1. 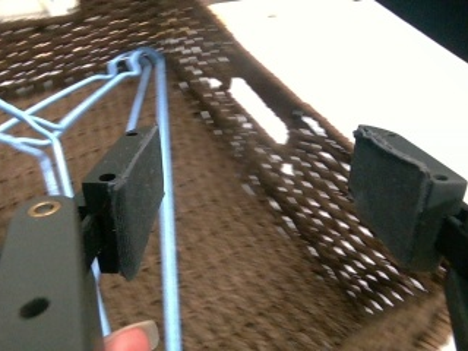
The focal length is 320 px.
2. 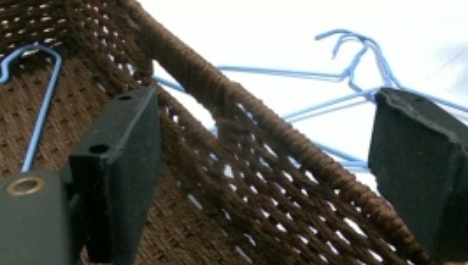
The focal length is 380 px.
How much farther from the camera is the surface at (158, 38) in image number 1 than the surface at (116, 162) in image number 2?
30 centimeters
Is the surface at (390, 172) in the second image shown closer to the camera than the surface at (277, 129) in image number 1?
Yes
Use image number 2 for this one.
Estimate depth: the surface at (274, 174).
About 20 centimeters
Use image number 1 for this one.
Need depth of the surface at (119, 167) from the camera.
About 8 centimeters
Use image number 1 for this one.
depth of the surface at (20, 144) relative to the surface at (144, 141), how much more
About 19 centimeters
